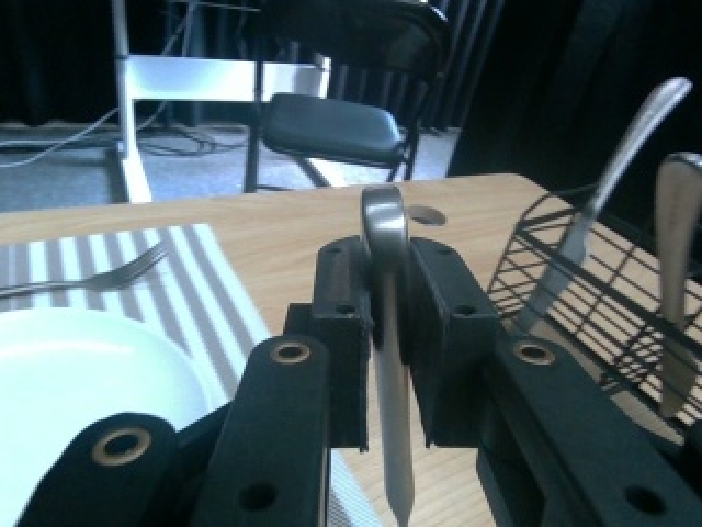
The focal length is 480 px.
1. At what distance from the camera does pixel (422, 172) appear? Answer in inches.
Roughly 86.9 inches.
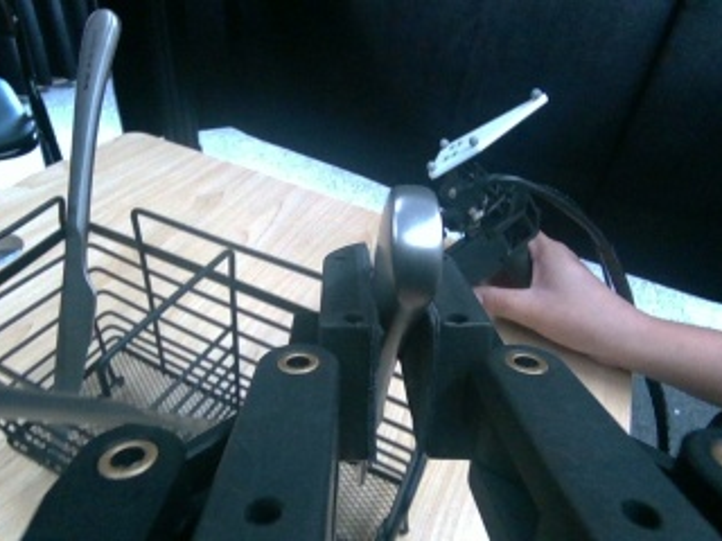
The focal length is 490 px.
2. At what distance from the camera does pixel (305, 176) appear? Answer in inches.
Roughly 60.5 inches.
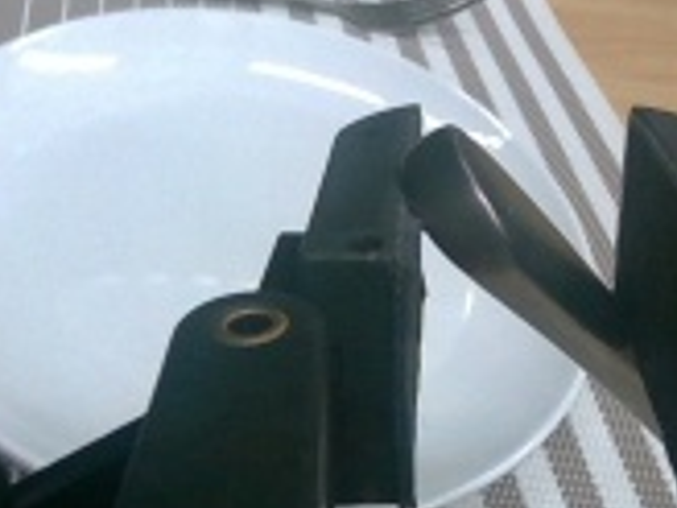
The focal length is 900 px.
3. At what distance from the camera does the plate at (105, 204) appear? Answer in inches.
Roughly 10.8 inches.
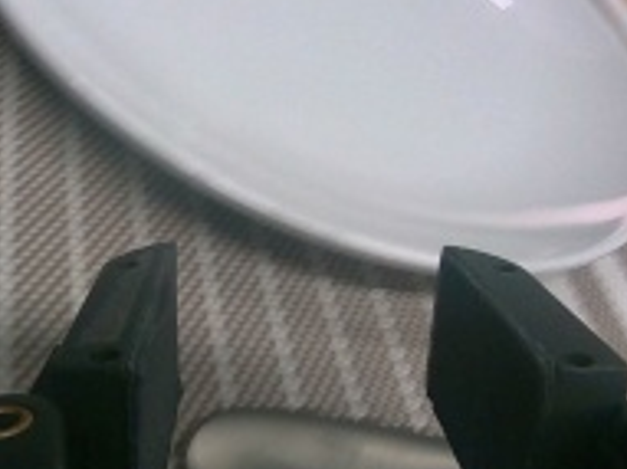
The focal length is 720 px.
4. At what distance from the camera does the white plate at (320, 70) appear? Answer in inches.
Roughly 7.8 inches.
